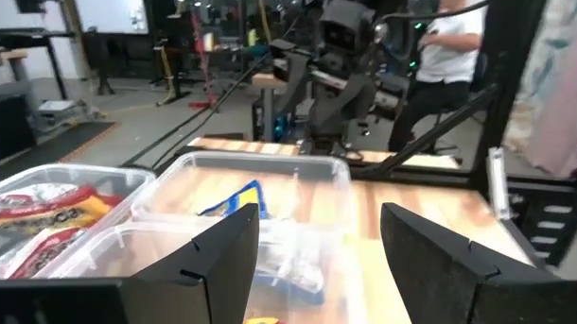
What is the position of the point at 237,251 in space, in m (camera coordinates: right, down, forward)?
(-0.013, 0.023, 0.079)

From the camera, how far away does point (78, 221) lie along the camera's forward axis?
339 millimetres

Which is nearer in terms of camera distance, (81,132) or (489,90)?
(489,90)

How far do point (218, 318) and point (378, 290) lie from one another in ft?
1.477

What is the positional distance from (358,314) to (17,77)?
3981mm

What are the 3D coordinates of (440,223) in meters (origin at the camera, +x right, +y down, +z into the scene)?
(0.308, 0.125, 0.613)

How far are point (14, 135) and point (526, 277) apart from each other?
3.612m

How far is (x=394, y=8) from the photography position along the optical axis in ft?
1.256

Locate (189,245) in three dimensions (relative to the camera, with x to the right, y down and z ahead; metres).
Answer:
(-0.023, 0.020, 0.073)

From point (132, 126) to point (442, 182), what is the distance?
339.6 cm

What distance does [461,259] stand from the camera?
0.211 ft

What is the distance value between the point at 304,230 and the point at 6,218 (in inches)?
12.59

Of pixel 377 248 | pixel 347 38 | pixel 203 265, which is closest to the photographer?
pixel 203 265

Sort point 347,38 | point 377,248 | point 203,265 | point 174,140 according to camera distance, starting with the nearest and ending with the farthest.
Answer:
1. point 203,265
2. point 347,38
3. point 377,248
4. point 174,140

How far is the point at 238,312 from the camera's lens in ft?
0.267

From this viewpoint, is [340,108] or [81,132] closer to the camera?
[340,108]

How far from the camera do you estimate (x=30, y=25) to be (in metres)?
3.172

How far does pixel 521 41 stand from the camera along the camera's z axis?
23.16 inches

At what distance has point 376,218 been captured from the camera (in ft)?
2.042

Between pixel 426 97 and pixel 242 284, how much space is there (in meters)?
2.407

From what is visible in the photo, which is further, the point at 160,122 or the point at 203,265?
the point at 160,122

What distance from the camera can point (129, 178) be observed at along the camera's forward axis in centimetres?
43.1

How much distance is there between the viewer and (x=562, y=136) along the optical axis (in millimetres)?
2964
